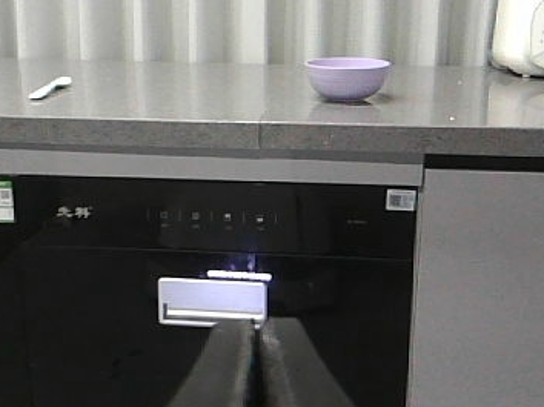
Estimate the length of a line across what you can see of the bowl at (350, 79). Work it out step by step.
Physical size: about 11.7 cm
Endpoints: (309, 79), (384, 79)
Size in pixels = 384 - 309 = 75 px
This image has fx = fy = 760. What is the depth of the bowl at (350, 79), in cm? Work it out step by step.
Distance = focal length * physical size / size in pixels = 760 * 11.7 / 75 = 118.6 cm
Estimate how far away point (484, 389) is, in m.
1.102
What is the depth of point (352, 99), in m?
1.209
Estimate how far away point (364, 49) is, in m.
1.628
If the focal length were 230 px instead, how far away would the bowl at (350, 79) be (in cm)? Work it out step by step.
Distance = focal length * physical size / size in pixels = 230 * 11.7 / 75 = 35.9 cm
